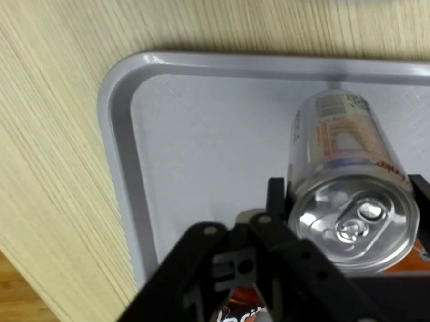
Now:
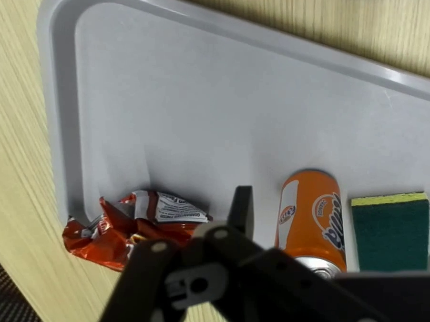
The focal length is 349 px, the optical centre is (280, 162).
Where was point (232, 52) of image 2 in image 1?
[279, 91]
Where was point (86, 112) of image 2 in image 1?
[150, 184]
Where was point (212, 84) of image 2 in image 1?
[265, 128]
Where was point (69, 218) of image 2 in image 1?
hidden
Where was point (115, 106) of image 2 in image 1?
[176, 172]
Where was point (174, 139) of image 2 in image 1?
[237, 192]
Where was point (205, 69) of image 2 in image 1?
[255, 114]
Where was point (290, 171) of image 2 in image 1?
hidden
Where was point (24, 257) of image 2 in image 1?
out of view
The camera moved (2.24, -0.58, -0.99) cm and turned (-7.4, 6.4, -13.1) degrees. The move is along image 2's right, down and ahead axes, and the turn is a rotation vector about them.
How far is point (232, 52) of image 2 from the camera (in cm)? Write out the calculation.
In image 1: (279, 91)
Lens distortion: small
Without the rotation = (279, 91) rotated by (7.4, -6.4, 13.1) degrees = (262, 40)
Parallax in x = 262 - 232 = 30 px
Pixels from centre = 262 - 280 = -18 px
Depth = (focal length * move right - pixels from centre * move ahead) / parallax = (349 * 2.24 - (-18) * (-0.99)) / 30 = (781.76 - 17.82) / 30 = 763.94 / 30 = 25.5 cm
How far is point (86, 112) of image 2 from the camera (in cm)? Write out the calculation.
In image 1: (150, 184)
Lens distortion: small
Without the rotation = (150, 184) rotated by (7.4, -6.4, 13.1) degrees = (106, 103)
Parallax in x = 106 - 86 = 20 px
Pixels from centre = 106 - 280 = -174 px
Depth = (focal length * move right - pixels from centre * move ahead) / parallax = (349 * 2.24 - (-174) * (-0.99)) / 20 = (781.76 - 172.26) / 20 = 609.5 / 20 = 30.5 cm
